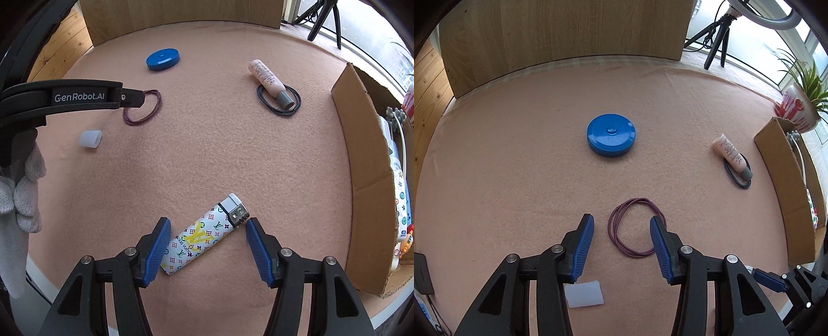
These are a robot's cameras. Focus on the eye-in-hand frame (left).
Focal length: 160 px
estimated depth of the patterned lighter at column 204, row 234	11 cm
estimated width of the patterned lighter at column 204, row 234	2 cm
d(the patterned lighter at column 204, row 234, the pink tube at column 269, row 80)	17 cm
